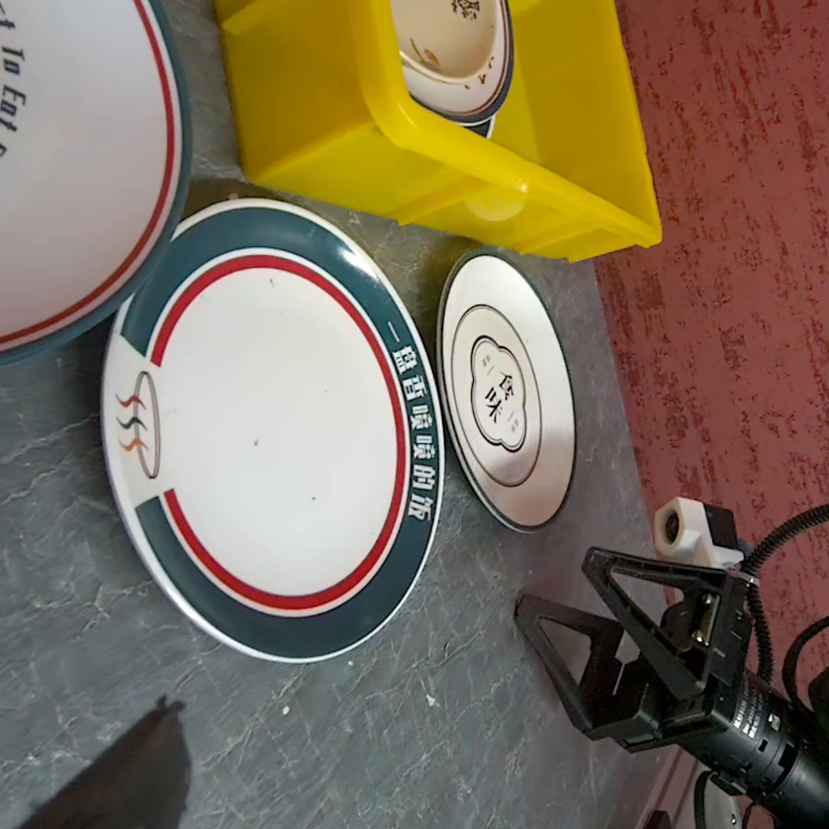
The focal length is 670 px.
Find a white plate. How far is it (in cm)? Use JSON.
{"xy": [268, 406], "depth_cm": 28.6}
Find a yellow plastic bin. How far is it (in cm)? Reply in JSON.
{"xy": [552, 187], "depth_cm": 36.9}
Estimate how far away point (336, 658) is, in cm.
29.7
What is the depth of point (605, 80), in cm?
56.5
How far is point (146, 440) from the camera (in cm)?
23.0
